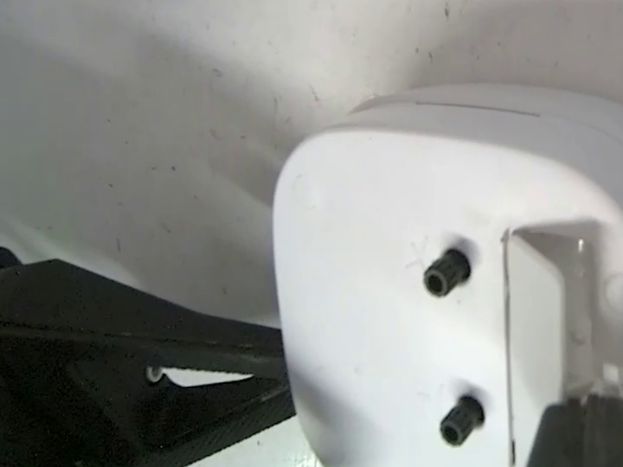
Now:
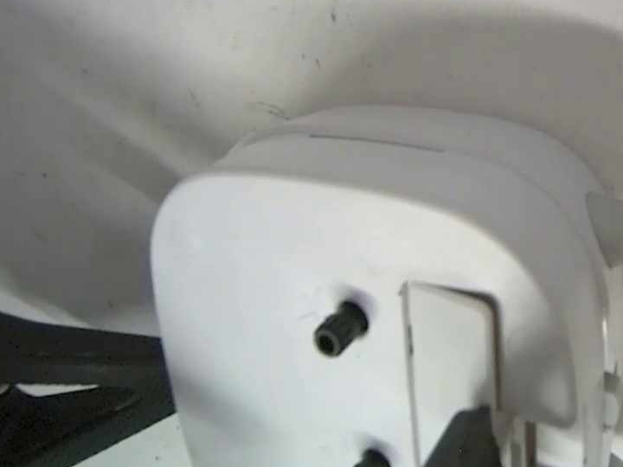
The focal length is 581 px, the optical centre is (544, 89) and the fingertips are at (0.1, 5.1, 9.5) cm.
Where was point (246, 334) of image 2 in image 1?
[356, 283]
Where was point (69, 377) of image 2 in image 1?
[229, 365]
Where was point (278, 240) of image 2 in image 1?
[390, 192]
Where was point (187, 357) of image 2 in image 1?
[300, 307]
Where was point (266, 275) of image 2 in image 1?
[377, 225]
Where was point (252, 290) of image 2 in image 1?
[364, 240]
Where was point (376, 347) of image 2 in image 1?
[477, 293]
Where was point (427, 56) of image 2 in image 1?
[532, 45]
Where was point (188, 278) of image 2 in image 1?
[306, 229]
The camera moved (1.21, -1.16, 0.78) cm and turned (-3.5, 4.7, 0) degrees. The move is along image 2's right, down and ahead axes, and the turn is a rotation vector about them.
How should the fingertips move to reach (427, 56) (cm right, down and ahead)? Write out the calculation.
Same point in image 1: (532, 45)
Lens distortion: small
Without the rotation = (532, 45) rotated by (3.5, -4.7, 0) degrees = (484, 9)
Shift in x = 484 − 427 = 57 px
Pixels from centre = 484 − 544 = -60 px
Depth = (focal length × move right − pixels from centre × move ahead) / shift = (581 × 1.21 − (-60) × 0.78) / 57 = (703.01 − (-46.8)) / 57 = 749.81 / 57 = 13.2 cm
Right of the camera = (x − centre x) × depth / focal length = (427 − 544) × 13.2 / 581 = -2.7 cm
Down from the camera = (y − centre y) × depth / focal length = (56 − 89) × 13.2 / 581 = -0.7 cm
Offset = (right, down, depth) − fingertips = (-2.7, -0.7, 13.2) − (0.1, 5.1, 9.5) = (-2.8, -5.8, 3.7) cm
Between the fingers? no
